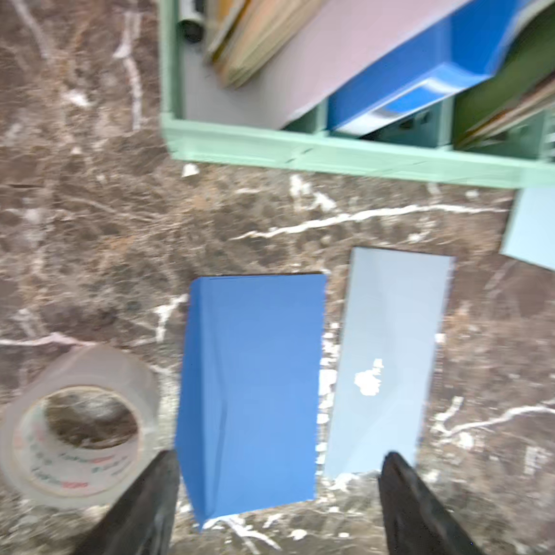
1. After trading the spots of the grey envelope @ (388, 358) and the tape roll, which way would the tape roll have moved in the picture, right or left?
right
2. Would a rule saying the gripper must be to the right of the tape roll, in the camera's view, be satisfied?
yes
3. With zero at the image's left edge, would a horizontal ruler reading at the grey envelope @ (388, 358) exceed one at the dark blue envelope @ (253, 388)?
yes
